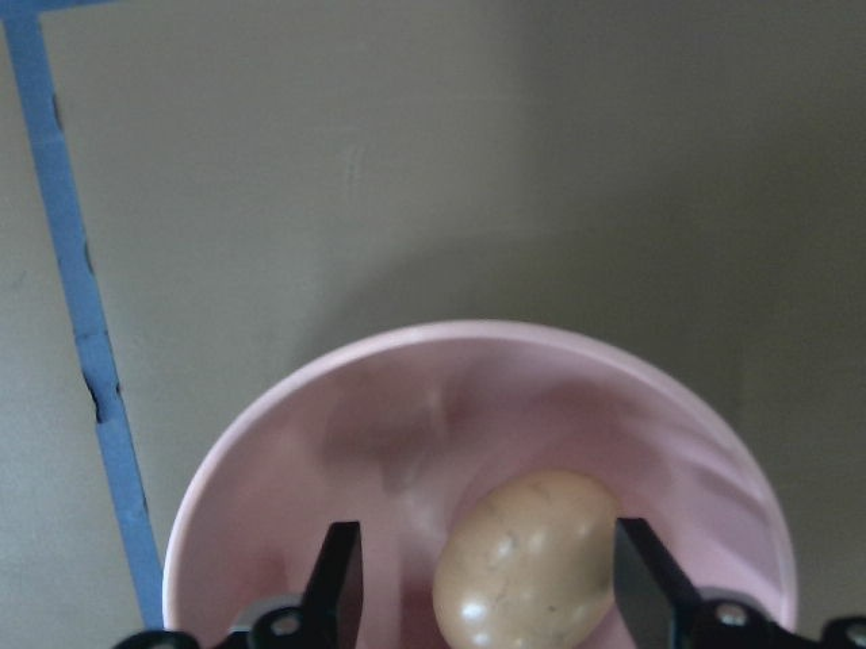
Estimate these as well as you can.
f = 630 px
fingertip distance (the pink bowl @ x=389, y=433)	0.04 m
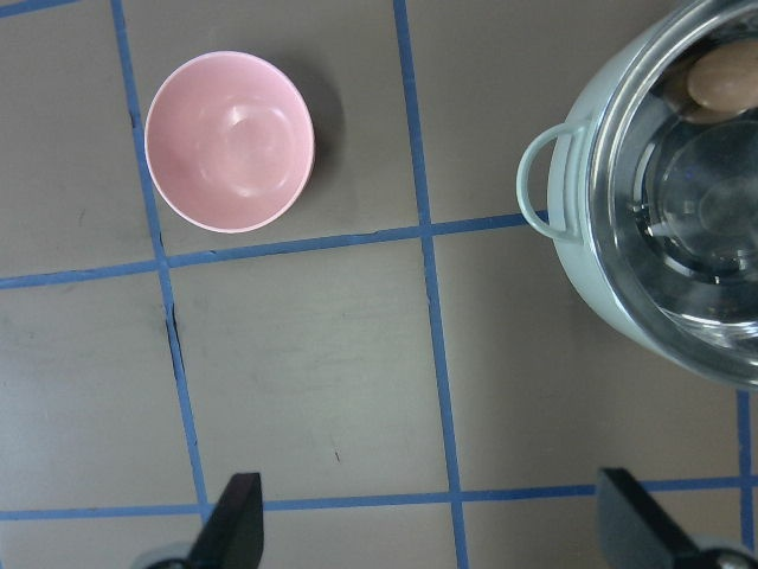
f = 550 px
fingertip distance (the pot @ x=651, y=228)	0.31 m
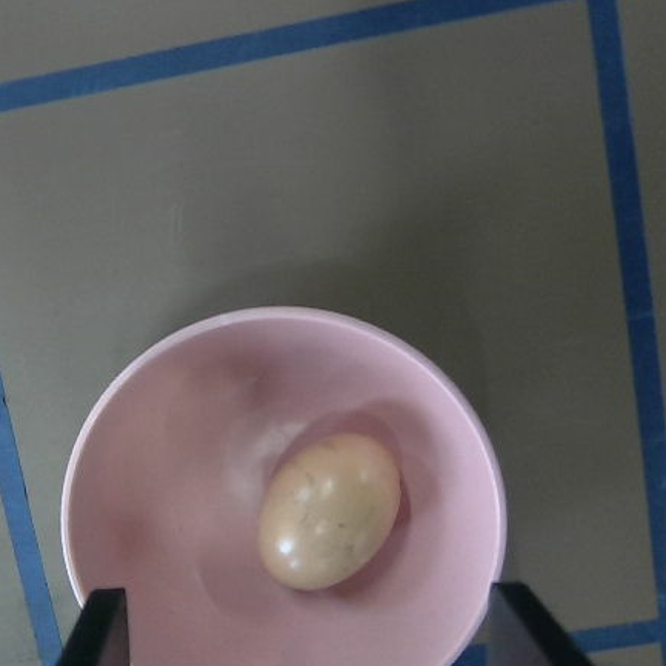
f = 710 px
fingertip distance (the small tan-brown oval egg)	0.07 m
